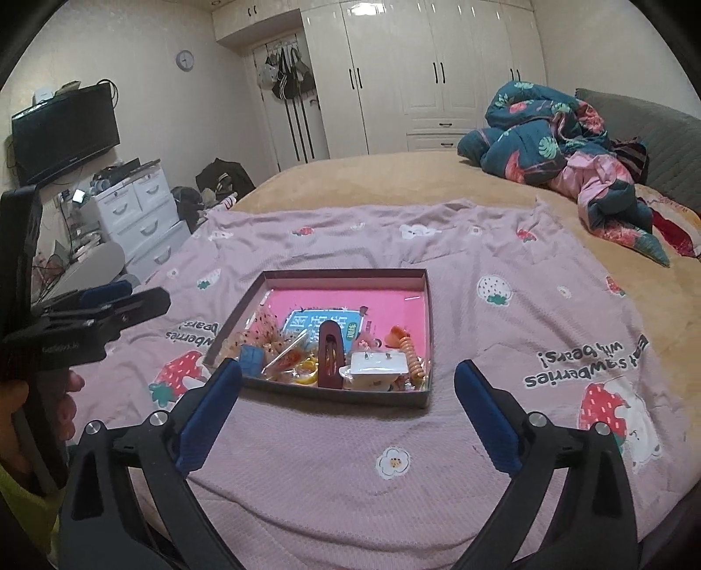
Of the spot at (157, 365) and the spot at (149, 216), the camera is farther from the spot at (149, 216).
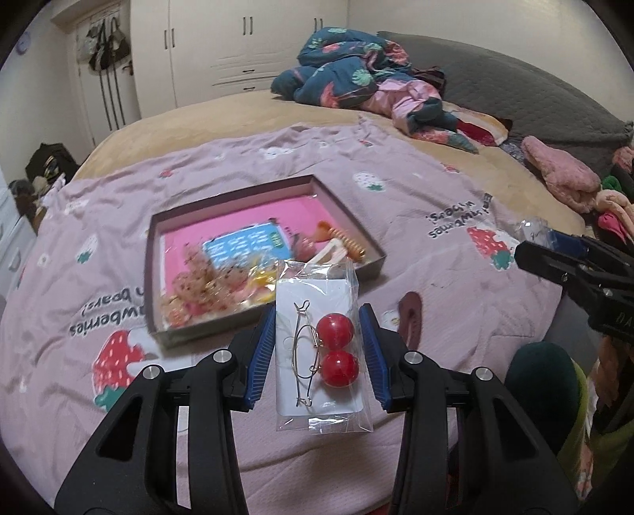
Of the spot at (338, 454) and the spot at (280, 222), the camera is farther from the spot at (280, 222).
